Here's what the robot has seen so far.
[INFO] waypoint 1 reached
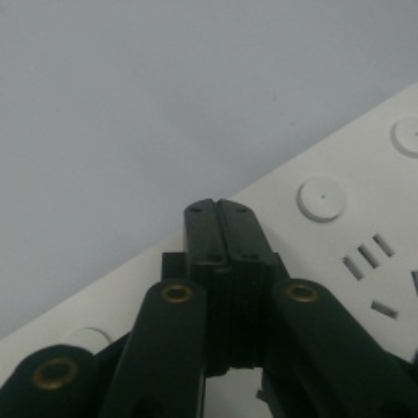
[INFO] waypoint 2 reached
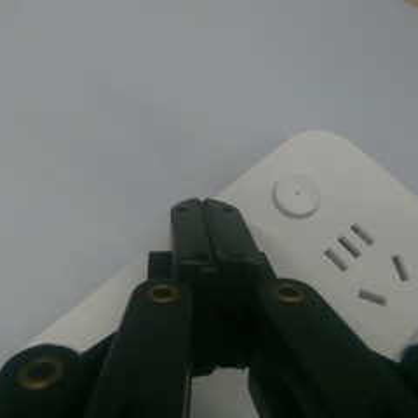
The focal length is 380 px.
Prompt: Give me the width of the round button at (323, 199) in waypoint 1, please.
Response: Looks like 1.5 cm.

